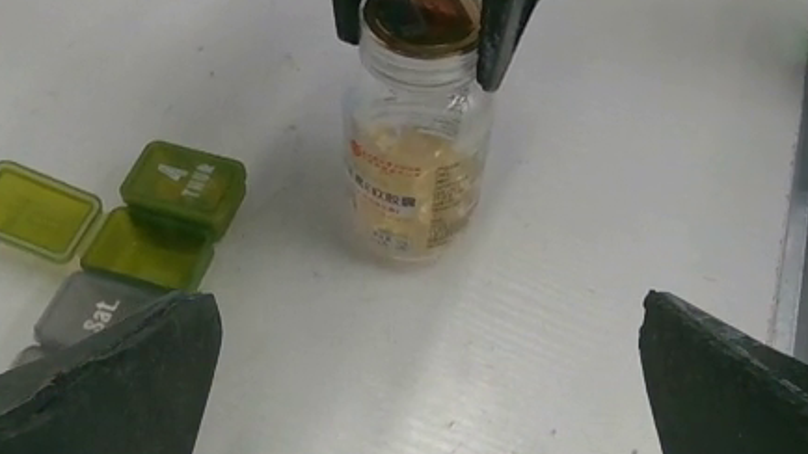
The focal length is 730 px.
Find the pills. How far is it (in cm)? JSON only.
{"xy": [429, 205], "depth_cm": 25.6}
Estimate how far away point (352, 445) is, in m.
0.246
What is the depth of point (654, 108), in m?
0.346
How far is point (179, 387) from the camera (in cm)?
13.0
